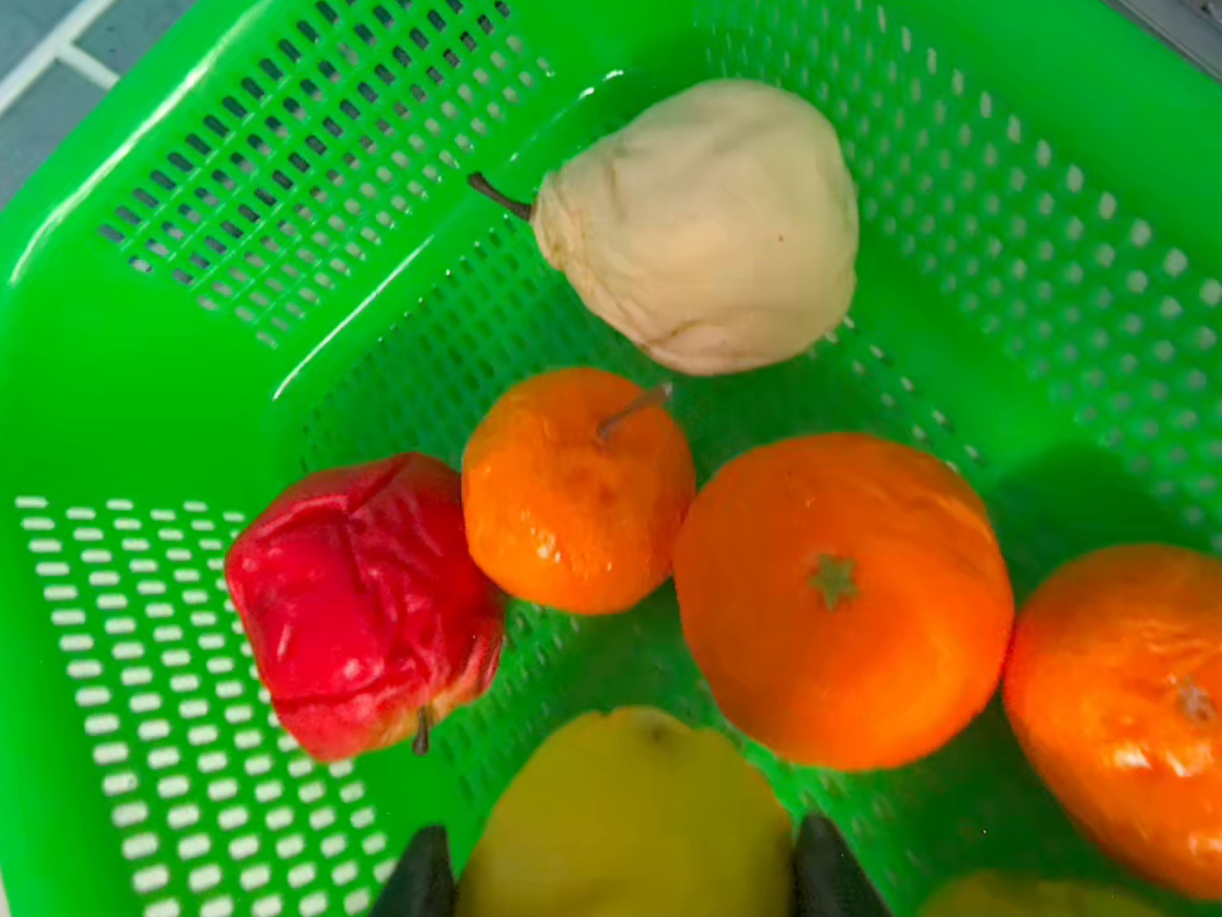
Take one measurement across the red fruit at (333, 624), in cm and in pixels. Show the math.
Physical size ≈ 5.8 cm
Opposite edges: (252, 653), (482, 572)
Size in the image = √((482 - 252)² + (653 - 572)²) = 244 px
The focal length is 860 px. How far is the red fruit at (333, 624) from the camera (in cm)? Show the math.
Distance from the camera = focal length × physical size / size in the image = 860 × 5.8 / 244 = 20.4 cm
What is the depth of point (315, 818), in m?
0.227
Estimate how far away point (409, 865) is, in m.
0.085
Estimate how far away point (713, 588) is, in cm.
18.5
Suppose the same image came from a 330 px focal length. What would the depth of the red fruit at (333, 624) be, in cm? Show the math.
Distance from the camera = focal length × physical size / size in the image = 330 × 5.8 / 244 = 7.8 cm
